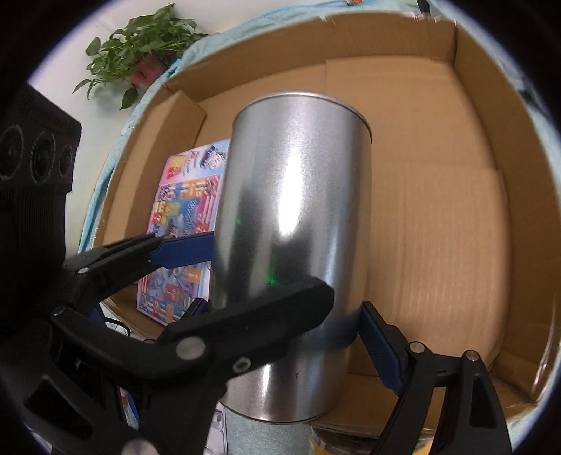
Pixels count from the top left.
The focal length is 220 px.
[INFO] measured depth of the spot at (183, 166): 0.214 m
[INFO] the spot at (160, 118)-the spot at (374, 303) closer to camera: the spot at (374, 303)
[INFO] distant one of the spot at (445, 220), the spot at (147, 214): the spot at (147, 214)
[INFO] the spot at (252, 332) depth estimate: 0.062 m
